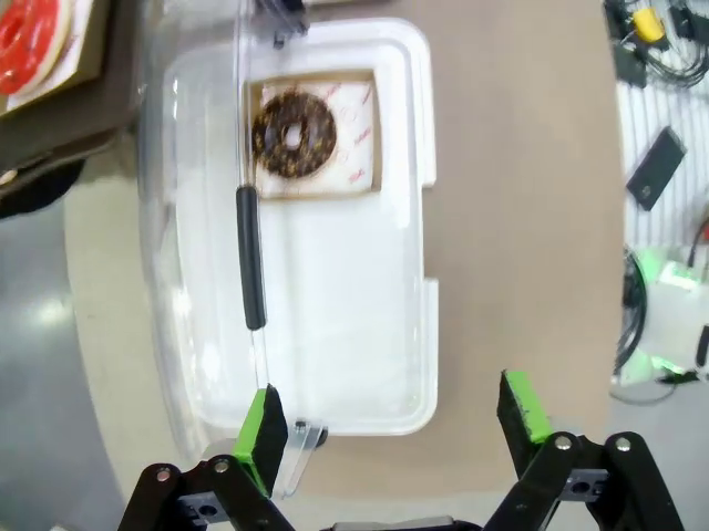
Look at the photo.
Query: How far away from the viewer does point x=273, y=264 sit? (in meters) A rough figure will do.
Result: 0.44 m
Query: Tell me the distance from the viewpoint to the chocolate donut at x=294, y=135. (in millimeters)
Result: 401 mm
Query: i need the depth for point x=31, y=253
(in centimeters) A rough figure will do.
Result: 146 cm
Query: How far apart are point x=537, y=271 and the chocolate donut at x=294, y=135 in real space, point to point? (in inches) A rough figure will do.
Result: 12 in
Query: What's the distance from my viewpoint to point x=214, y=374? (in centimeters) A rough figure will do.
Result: 47 cm
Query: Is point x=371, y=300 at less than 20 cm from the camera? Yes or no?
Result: No
